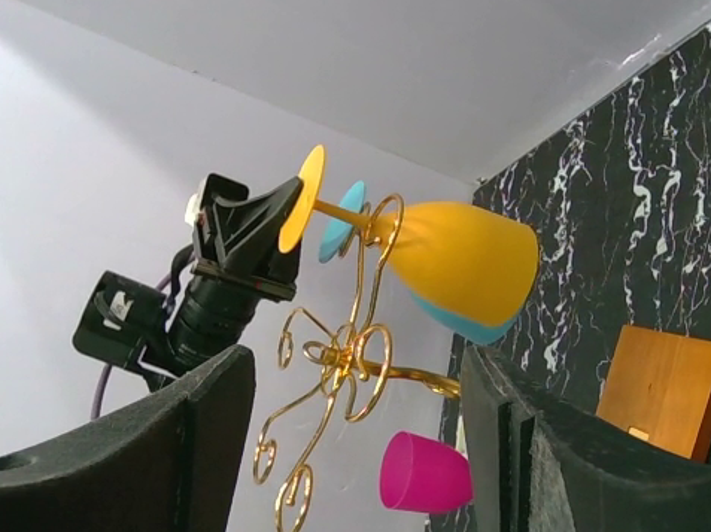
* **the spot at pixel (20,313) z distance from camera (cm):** 77.2
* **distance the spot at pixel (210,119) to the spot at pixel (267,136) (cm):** 9.0
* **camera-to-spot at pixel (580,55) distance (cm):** 75.7
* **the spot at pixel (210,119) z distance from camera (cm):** 93.5
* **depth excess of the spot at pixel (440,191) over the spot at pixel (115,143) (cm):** 19.1
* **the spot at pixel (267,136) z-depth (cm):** 96.2
